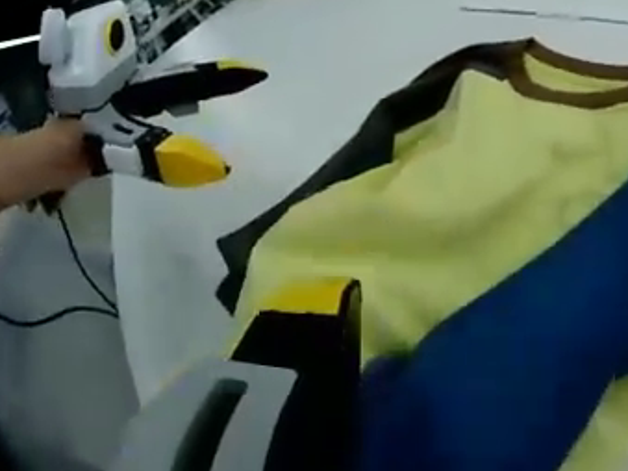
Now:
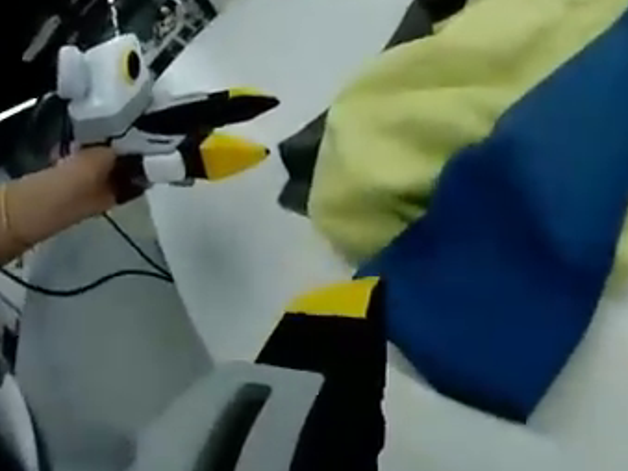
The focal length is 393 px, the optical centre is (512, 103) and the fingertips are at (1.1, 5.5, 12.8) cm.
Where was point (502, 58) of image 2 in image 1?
[461, 226]
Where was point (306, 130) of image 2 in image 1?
[246, 232]
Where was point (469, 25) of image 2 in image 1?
[429, 167]
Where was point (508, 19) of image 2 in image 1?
[482, 160]
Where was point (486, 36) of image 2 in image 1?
[446, 188]
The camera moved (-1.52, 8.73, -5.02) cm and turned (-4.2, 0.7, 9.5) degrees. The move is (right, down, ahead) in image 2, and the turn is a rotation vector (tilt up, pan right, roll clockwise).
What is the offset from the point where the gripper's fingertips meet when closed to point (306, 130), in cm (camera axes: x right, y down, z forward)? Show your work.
Match in image 1: (246, 232)
Lens distortion: too large to triangulate
Estimated depth ≈ 27.7 cm
Right of the camera ≈ -16.1 cm
Down from the camera ≈ 2.1 cm
Offset = (right, down, depth) − fingertips = (-16.1, 2.1, 27.7) − (1.1, 5.5, 12.8) = (-17.2, -3.4, 14.9) cm
Is that point where the fingertips would close? no
